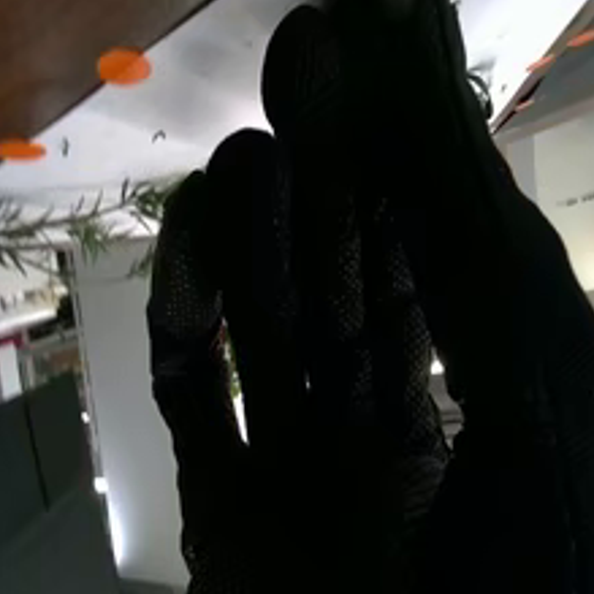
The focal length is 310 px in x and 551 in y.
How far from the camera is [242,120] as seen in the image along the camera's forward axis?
138mm

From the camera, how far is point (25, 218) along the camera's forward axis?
15.5cm

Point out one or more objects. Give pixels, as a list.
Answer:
- leafy green sprig [93,226]

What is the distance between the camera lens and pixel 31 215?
15.4cm

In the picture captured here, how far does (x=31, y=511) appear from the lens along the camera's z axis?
1.936 ft
